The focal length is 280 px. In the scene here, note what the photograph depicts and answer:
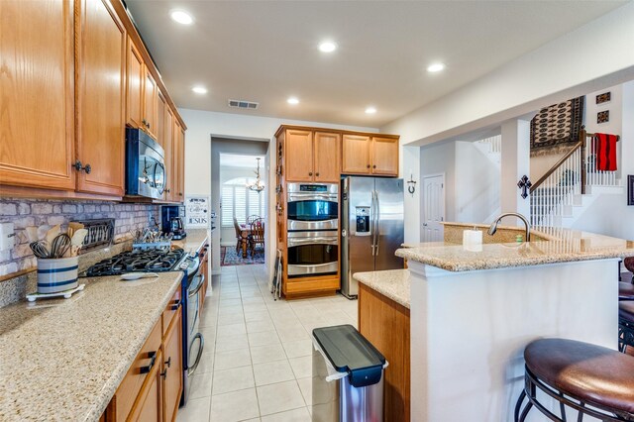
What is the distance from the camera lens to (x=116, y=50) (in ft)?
5.01

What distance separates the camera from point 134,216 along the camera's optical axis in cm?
288

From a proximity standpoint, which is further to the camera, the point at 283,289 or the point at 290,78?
the point at 283,289

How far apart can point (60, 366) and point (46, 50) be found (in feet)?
3.31

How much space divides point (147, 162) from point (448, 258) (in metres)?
1.86

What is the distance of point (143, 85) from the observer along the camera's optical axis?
78.4 inches

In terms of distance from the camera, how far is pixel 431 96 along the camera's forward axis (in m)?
3.58

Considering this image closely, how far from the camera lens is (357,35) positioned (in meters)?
2.32

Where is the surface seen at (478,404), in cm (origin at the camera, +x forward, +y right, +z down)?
(125, 72, 86)

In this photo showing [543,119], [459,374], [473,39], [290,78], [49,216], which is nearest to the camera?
[459,374]

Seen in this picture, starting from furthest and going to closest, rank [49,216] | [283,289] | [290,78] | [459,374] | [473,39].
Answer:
[283,289] → [290,78] → [473,39] → [49,216] → [459,374]

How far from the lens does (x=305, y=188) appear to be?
13.0 feet

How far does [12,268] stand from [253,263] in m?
5.38

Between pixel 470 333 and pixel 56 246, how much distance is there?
188 cm

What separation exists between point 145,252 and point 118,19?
5.35 ft

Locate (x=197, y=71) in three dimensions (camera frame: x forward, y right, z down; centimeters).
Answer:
(296, -126, -147)

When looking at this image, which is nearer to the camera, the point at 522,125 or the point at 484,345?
the point at 484,345

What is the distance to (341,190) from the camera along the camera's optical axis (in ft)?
13.8

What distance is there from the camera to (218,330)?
3.00 metres

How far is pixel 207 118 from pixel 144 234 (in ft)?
6.56

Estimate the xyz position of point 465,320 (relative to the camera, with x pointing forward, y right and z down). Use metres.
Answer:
(1.21, 0.64, 0.47)

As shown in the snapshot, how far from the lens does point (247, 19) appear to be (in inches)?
84.0

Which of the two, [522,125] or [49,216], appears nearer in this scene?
[49,216]
